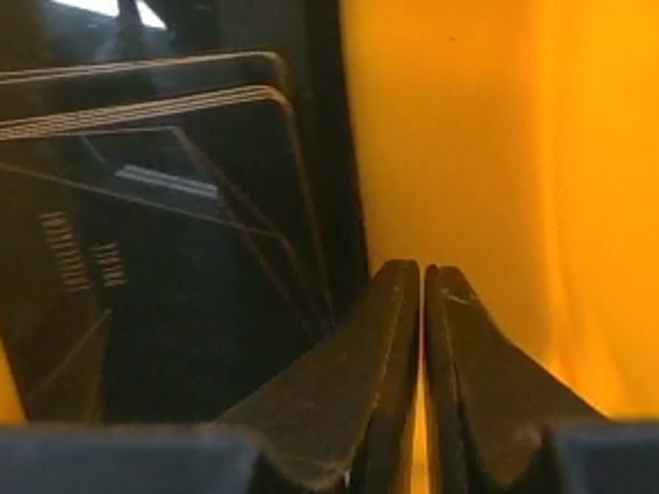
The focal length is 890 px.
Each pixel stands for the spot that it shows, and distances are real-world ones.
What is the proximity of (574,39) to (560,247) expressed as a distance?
0.038 metres

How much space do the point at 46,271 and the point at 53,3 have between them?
0.044 meters

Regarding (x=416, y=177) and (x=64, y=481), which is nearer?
(x=64, y=481)

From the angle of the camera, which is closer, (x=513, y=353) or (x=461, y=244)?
(x=513, y=353)

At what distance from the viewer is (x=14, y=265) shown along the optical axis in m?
0.151

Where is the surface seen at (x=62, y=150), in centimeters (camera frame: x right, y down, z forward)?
(-4.1, -1.5, 14.1)

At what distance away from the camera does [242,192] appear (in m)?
0.143

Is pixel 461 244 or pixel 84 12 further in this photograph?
pixel 461 244

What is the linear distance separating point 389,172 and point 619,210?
0.038 meters

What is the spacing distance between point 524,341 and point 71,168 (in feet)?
0.276

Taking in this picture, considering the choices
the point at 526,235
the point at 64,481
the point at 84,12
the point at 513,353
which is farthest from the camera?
the point at 526,235

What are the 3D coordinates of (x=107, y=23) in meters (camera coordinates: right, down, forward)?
(-0.032, -0.033, 0.133)

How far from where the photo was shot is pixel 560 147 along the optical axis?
0.143m

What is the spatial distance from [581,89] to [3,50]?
3.44 inches

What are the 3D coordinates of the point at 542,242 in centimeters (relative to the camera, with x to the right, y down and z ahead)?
(3.7, -0.1, 15.3)

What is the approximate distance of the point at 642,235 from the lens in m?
0.136

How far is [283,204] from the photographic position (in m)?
0.144

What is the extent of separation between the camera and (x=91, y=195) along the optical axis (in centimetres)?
14.4

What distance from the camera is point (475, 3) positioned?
0.133 metres

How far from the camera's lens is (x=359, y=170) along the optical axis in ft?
0.480

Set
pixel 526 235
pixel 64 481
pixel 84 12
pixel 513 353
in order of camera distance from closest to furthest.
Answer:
pixel 64 481
pixel 513 353
pixel 84 12
pixel 526 235

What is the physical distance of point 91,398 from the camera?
16.2 centimetres
